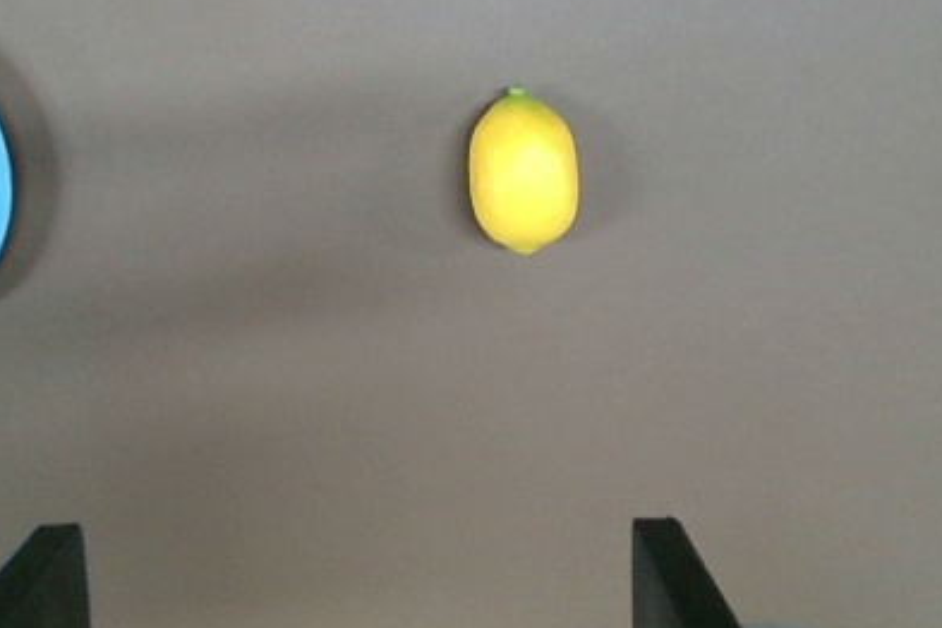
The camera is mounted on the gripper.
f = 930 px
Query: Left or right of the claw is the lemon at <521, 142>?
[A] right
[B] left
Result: A
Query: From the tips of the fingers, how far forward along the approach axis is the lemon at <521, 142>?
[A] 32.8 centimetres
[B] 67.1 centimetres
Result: A
